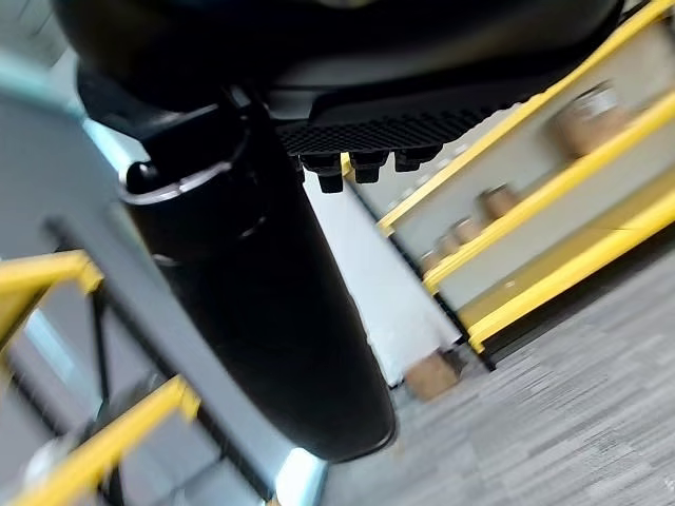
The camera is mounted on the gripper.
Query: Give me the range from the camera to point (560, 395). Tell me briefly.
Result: Somewhere near 119.3 cm.
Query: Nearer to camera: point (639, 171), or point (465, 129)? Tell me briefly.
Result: Point (465, 129) is nearer the lens.
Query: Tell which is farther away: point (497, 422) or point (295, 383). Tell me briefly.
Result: I'd go with point (497, 422).
